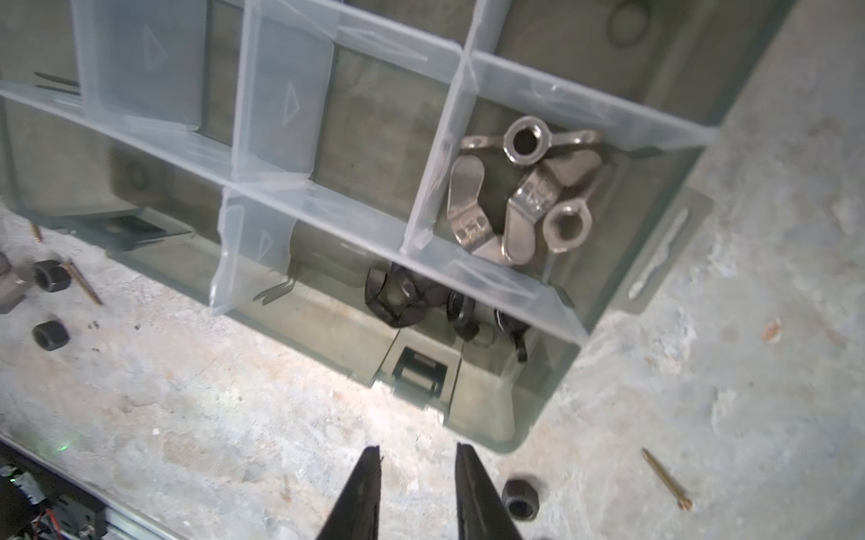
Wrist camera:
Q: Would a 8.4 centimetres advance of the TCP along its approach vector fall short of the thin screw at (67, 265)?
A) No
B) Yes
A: B) Yes
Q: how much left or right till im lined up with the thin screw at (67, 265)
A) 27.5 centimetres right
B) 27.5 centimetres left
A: B) 27.5 centimetres left
